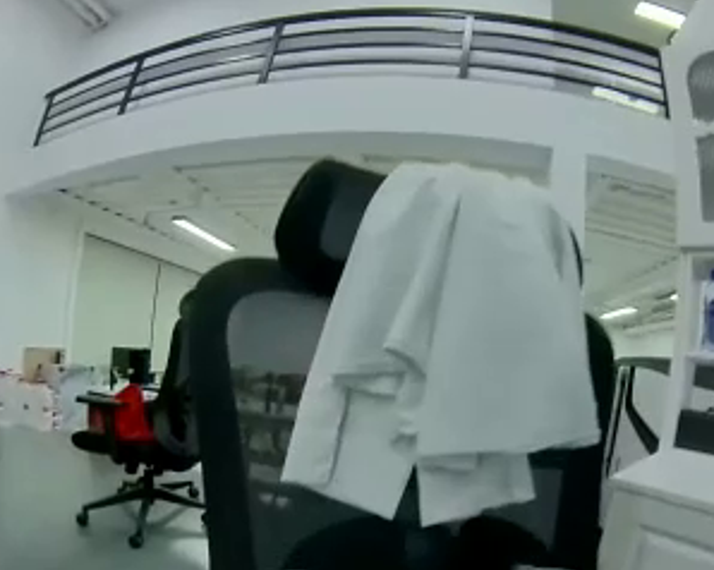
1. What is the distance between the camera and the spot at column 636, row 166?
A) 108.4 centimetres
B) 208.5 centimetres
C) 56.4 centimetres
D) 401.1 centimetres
B
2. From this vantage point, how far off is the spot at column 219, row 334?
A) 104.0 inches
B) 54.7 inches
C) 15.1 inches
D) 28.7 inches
C
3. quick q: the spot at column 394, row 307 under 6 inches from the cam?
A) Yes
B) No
B
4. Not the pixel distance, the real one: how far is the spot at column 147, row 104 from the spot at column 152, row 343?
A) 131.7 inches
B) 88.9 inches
A
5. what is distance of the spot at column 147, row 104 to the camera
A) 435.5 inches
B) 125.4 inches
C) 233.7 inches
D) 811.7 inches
B
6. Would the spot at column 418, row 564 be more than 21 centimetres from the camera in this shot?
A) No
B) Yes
B
